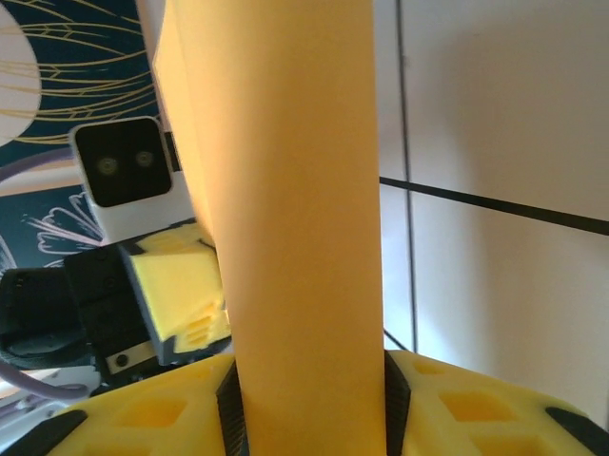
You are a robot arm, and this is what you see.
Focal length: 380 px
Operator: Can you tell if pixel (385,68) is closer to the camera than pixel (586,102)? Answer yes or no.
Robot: no
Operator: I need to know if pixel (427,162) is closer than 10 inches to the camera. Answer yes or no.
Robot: yes
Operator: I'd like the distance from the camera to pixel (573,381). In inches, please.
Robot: 4.7 inches
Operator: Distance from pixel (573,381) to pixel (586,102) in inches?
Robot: 3.4 inches
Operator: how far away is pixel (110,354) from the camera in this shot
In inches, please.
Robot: 7.3 inches
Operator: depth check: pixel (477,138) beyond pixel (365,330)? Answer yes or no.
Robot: yes
